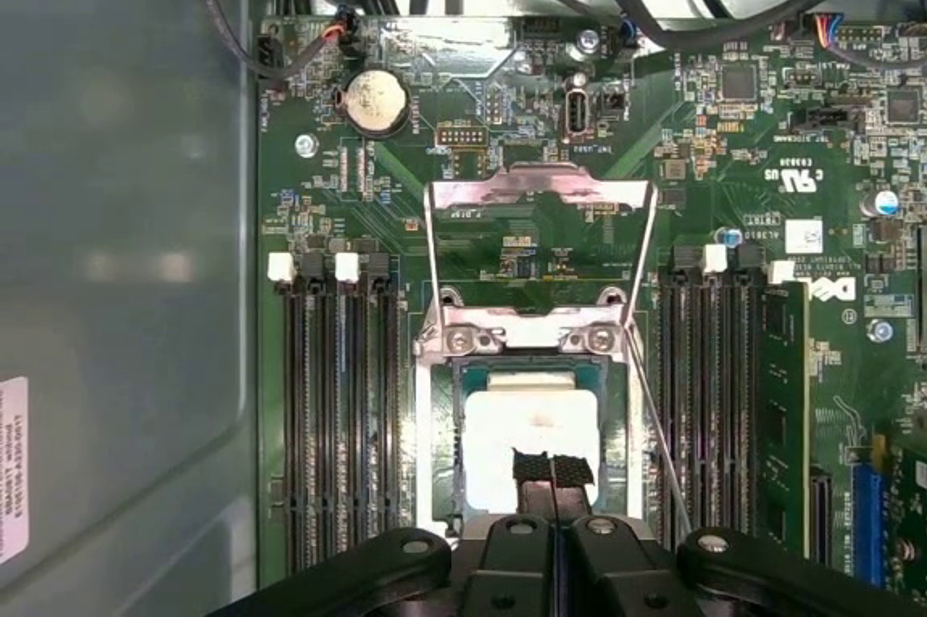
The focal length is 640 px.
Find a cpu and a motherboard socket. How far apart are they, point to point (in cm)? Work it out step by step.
Cpu: at (542, 430), depth ≈ 20.3 cm
Motherboard socket: at (439, 440), depth ≈ 21.3 cm
Difference in the image plane ≈ 3.4 cm
Depth difference = 21.3 − 20.3 = 1.0 cm
Straight-line distance = √(difference in the image plane² + depth difference²) = √(3.4² + 1.0²) = 3.5 cm
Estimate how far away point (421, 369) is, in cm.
21.3
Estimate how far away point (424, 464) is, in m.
0.213
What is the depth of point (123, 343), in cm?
14.1
